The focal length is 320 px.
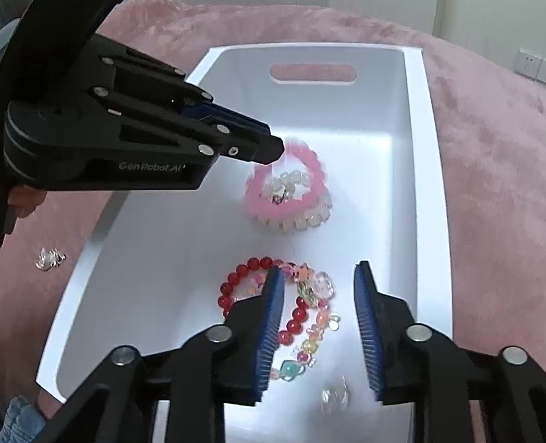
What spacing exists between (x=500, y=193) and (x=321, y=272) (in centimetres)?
15.8

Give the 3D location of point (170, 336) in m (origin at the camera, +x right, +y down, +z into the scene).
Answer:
(-0.076, 0.083, 0.213)

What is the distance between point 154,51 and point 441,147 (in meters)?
0.504

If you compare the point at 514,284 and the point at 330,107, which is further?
the point at 330,107

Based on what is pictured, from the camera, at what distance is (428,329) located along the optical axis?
7.7cm

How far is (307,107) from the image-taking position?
11.30 inches

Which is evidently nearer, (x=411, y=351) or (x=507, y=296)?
(x=411, y=351)

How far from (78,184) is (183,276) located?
14.3 cm

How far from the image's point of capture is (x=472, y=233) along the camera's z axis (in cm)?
19.9

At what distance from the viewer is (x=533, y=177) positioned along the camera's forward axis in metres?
0.206

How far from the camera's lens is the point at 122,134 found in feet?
0.352

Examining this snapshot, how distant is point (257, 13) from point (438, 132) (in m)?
0.421

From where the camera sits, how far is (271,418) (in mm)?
181

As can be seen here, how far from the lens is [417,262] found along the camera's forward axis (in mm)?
119

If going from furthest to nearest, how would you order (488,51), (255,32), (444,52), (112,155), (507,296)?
(488,51) > (255,32) > (444,52) > (507,296) > (112,155)

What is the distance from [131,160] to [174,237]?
120 millimetres

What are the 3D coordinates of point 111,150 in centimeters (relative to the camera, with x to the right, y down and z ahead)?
(-5.4, -2.2, 9.5)

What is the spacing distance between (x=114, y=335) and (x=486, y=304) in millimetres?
228

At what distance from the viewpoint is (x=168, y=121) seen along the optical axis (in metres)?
0.125

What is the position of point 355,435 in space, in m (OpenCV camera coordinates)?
(0.045, 0.134, 0.161)

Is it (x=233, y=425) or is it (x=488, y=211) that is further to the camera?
(x=488, y=211)

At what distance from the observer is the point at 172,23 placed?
56.6cm

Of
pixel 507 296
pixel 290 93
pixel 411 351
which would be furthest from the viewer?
pixel 290 93
